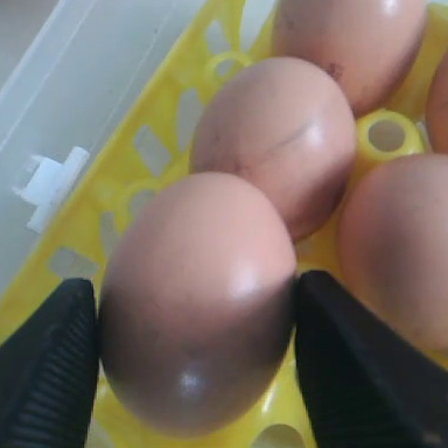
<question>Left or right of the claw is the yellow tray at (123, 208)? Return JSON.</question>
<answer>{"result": "left"}</answer>
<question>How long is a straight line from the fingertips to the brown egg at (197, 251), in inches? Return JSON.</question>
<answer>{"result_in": 0.8}</answer>
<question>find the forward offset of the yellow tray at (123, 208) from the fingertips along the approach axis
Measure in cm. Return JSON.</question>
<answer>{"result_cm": 4.4}</answer>
